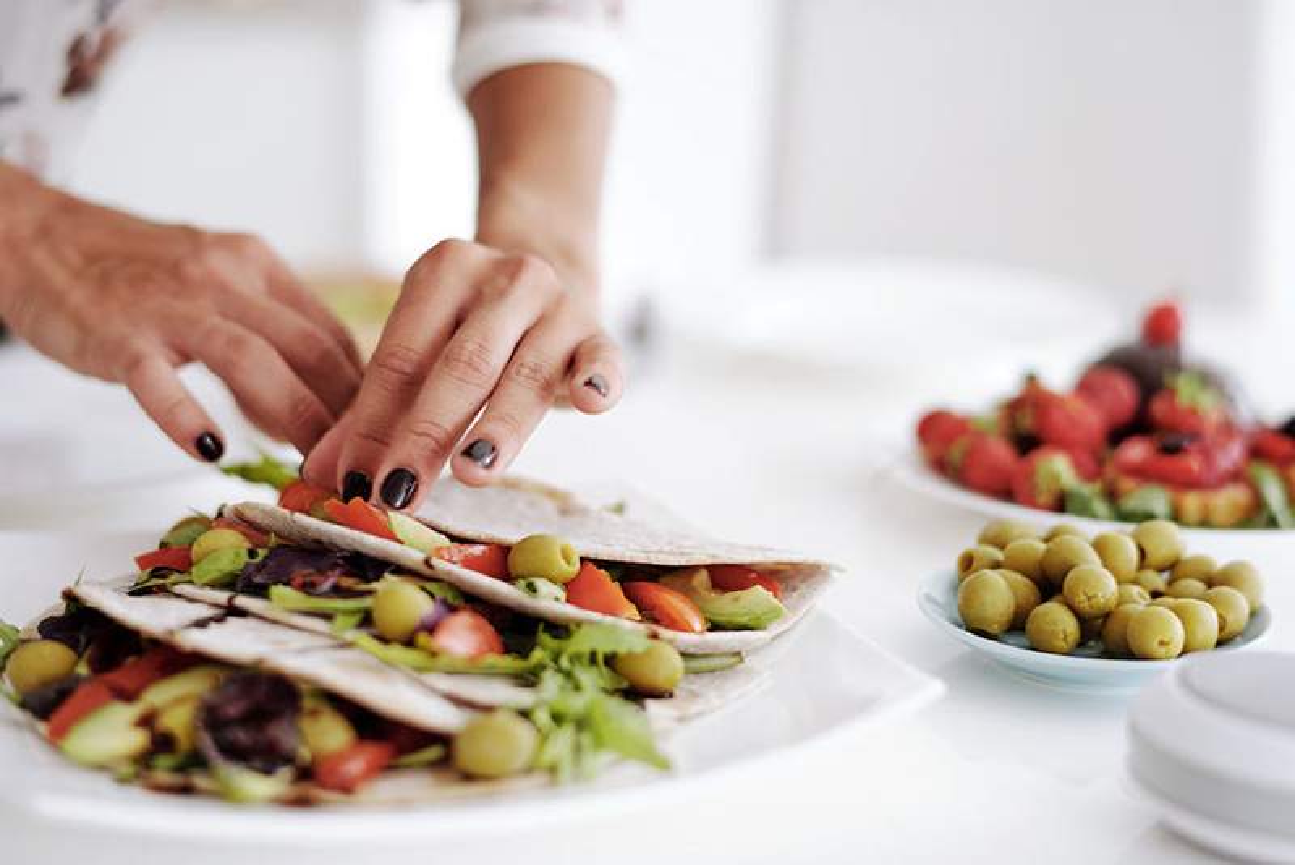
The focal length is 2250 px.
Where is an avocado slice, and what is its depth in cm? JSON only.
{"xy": [727, 601], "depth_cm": 71.7}
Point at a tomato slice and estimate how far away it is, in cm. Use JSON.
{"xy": [353, 765], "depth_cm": 61.4}
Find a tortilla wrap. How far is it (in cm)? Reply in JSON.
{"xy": [578, 532], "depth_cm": 78.4}
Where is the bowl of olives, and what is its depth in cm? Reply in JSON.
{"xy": [1093, 601], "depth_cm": 72.7}
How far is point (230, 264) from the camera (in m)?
0.930
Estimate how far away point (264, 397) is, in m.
0.870
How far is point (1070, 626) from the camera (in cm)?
72.3
